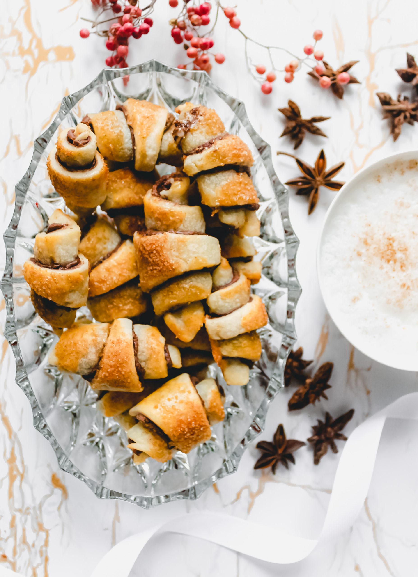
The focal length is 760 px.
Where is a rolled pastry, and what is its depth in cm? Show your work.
Pixel: (172, 255)
Opposite edges: (138, 262), (220, 247)
Apparent size = sqrt((220 - 138)^2 + (262 - 247)^2) = 83 px
Real size ≈ 3.7 cm
Depth = focal length * real size / apparent size = 760 * 3.7 / 83 = 33.9 cm
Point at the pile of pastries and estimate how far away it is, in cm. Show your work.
Pixel: (153, 268)
Opposite edges: (142, 101), (162, 461)
Apparent size = sqrt((162 - 142)^2 + (461 - 101)^2) = 361 px
Real size ≈ 16.4 cm
Depth = focal length * real size / apparent size = 760 * 16.4 / 361 = 34.5 cm
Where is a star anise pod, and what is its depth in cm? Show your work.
Pixel: (314, 178)
Opposite edges: (296, 191), (343, 162)
Apparent size = sqrt((343 - 296)^2 + (191 - 162)^2) = 55 px
Real size ≈ 3.0 cm
Depth = focal length * real size / apparent size = 760 * 3.0 / 55 = 41.5 cm
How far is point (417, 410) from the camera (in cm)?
42.5
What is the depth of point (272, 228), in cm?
38.5
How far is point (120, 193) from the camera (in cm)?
35.2
